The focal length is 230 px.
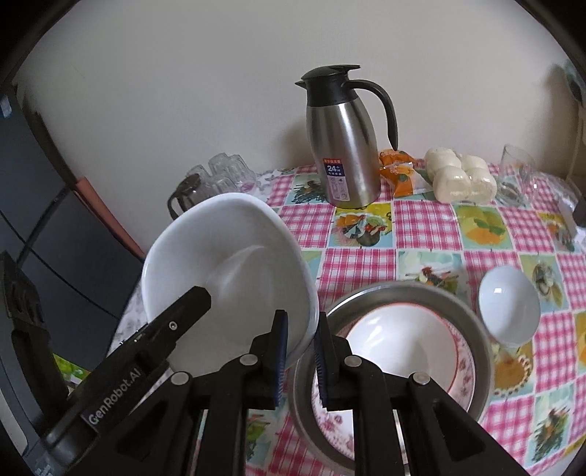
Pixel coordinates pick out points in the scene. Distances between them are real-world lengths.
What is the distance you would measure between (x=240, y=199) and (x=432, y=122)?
54.1 centimetres

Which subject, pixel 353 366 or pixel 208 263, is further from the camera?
pixel 208 263

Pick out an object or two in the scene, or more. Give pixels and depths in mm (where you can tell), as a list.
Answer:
- flower-rimmed white bowl (402, 348): 220 mm
- orange packet (399, 171): 395 mm
- steel basin (473, 329): 186 mm
- steel thermos jug (344, 147): 338 mm
- glass (516, 175)
- small white bowl (508, 303)

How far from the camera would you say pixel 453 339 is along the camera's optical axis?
15.9 centimetres

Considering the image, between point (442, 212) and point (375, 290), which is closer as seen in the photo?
point (375, 290)

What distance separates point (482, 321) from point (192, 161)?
85.6 cm

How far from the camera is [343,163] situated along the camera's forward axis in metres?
0.357

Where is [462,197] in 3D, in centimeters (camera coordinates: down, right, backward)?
(-11.8, 31.8, -33.9)

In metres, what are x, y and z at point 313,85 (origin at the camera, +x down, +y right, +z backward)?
(-0.272, 0.026, -0.278)

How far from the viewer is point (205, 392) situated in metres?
0.064

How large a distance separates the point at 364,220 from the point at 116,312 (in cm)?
145.0

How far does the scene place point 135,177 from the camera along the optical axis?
0.772 meters

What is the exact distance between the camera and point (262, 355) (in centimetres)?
8.5

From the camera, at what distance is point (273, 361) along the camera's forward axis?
0.259 feet

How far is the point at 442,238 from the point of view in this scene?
1.073 ft

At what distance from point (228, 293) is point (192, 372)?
0.071 m

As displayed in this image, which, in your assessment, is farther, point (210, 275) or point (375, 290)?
point (375, 290)

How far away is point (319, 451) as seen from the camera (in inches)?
6.41
